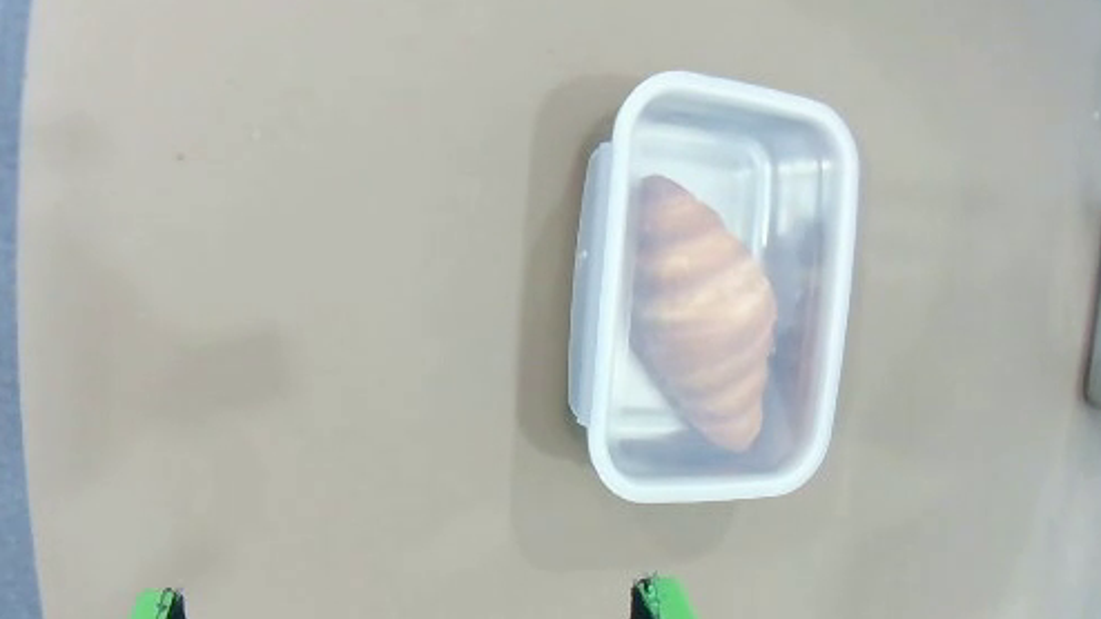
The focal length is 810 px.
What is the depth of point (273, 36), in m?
0.345
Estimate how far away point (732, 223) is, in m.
0.409
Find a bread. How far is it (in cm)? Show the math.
Location: (703, 306)
Opposite edges: (700, 434), (708, 207)
Size in the image = √((708 − 700)² + (434 − 207)²) = 227 px
Physical size ≈ 12.2 cm
Depth = focal length × physical size / size in the image = 810 × 12.2 / 227 = 43.5 cm
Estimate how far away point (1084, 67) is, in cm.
45.2
